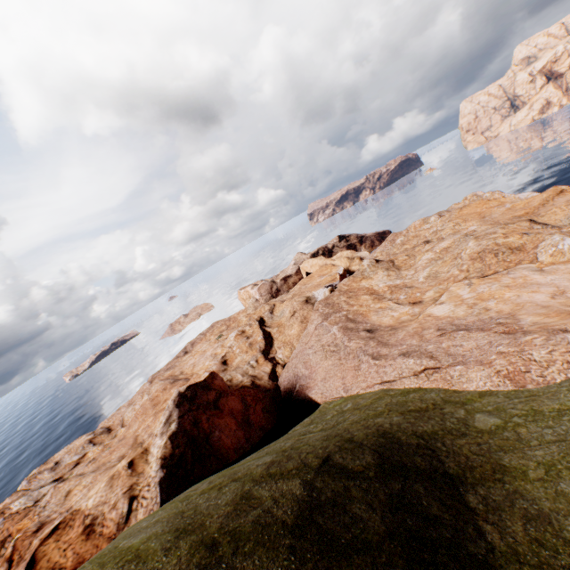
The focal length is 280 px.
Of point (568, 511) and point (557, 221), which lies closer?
point (568, 511)

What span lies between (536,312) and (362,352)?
42.6 feet

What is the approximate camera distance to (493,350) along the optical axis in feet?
59.1

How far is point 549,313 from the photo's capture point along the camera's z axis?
741 inches

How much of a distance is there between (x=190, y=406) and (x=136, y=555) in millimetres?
14755

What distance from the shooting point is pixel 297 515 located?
8.31 m

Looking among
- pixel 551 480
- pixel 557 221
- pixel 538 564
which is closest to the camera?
pixel 538 564

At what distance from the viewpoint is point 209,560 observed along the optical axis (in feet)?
23.1

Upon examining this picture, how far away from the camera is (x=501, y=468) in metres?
10.8

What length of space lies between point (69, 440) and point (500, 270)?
4102 inches

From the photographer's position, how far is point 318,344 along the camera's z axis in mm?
33688

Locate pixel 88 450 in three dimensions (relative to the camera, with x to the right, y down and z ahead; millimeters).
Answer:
(-24548, 20651, 35625)

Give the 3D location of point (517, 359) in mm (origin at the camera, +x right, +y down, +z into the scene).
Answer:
(13483, 4322, 16562)

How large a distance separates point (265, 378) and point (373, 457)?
25.6 m

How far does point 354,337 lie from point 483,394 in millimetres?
13481

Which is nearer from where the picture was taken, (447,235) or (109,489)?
(109,489)

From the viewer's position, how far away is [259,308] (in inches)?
2314

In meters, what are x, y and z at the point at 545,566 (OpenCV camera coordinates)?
(6.58, 7.12, 7.20)

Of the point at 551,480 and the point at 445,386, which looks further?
the point at 445,386

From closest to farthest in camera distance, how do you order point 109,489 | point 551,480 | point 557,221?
1. point 551,480
2. point 109,489
3. point 557,221

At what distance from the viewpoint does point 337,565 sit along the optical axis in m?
6.98

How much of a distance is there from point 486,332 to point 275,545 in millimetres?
19222

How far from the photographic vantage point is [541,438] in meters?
11.8
